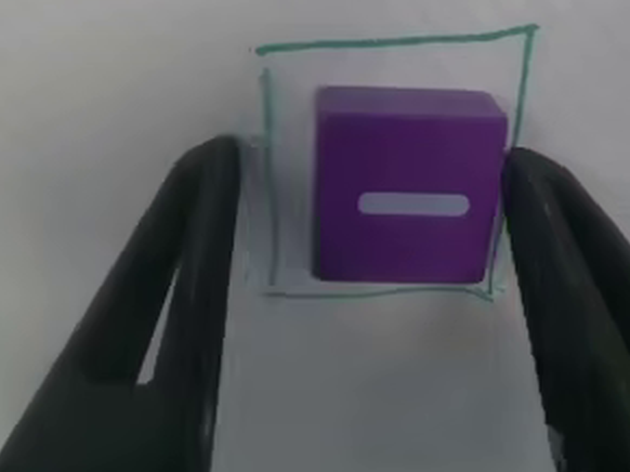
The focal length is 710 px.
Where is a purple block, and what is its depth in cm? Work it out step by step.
Position in the image: (410, 139)
Edges: (406, 283), (412, 90)
Size in the image = √((412 − 406)² + (283 − 90)²) = 193 px
Actual size ≈ 3.4 cm
Distance = focal length × actual size ÷ size in the image = 710 × 3.4 ÷ 193 = 12.5 cm
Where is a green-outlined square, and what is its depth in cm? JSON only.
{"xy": [525, 31], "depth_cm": 11.6}
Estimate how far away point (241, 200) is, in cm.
12.6
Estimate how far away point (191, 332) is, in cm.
9.6
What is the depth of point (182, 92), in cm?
11.8
